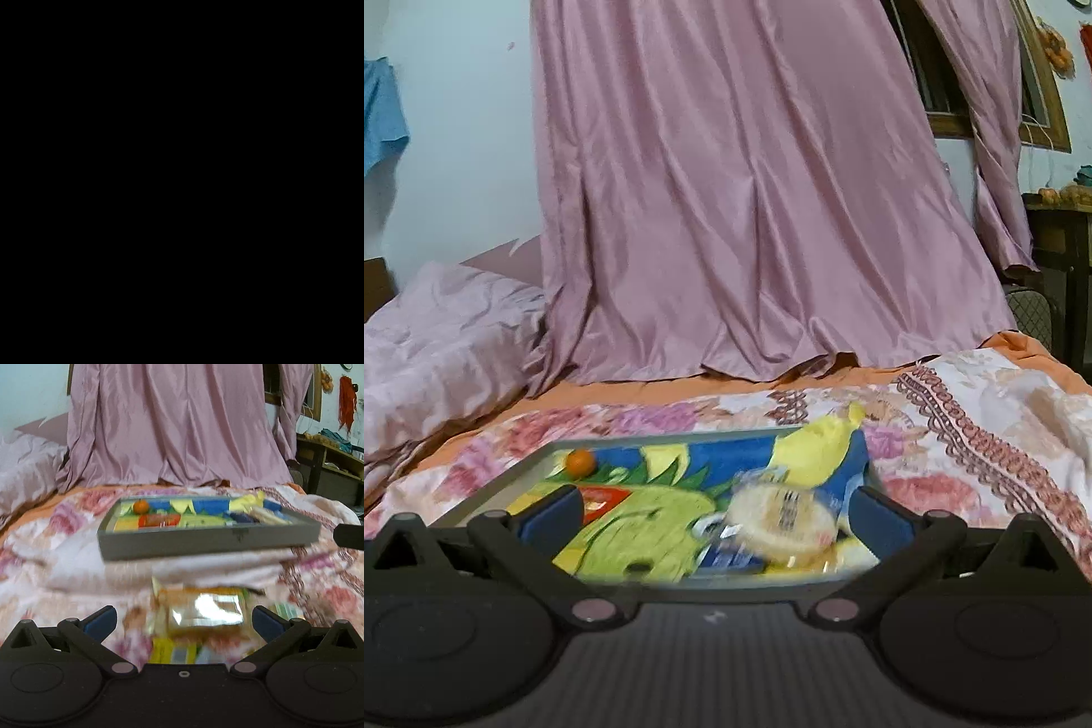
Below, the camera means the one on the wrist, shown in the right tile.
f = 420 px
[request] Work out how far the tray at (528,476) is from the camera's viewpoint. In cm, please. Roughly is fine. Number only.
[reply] 41
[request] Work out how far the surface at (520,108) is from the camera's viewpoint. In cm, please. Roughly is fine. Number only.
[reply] 112
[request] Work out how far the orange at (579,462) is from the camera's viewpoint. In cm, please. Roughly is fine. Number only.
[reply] 43
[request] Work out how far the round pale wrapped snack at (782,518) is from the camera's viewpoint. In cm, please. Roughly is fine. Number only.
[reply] 26
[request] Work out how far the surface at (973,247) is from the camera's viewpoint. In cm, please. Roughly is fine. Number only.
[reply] 82
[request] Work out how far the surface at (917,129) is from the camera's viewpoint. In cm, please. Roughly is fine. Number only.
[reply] 88
